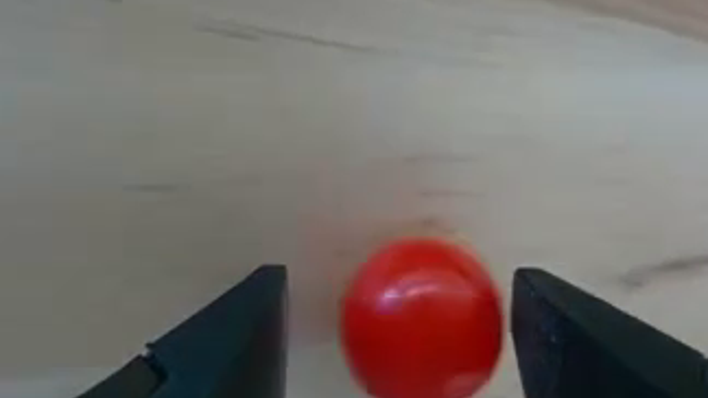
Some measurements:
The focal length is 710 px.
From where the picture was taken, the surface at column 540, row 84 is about 13 cm away.
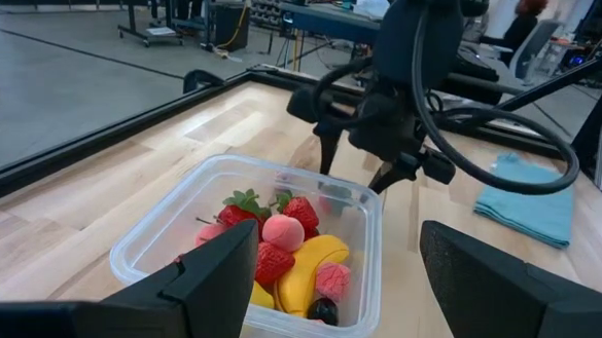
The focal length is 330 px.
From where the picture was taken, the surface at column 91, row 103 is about 256 cm away.
